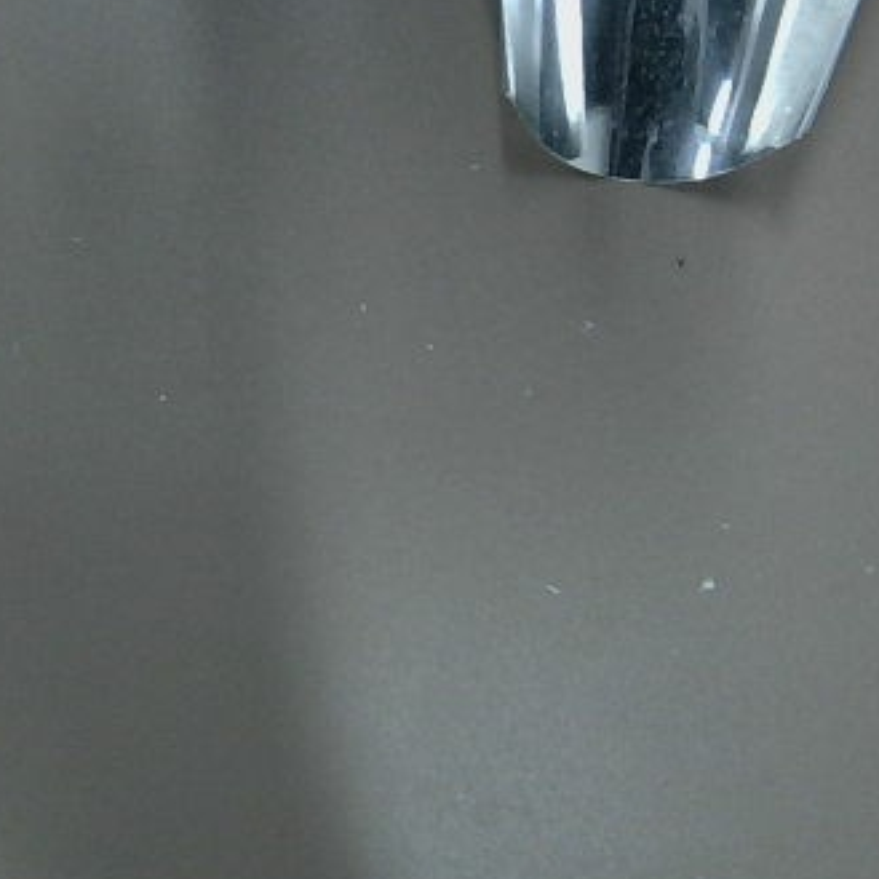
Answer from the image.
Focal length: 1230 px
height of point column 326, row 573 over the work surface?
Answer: 0 mm
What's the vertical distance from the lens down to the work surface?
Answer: 306 mm
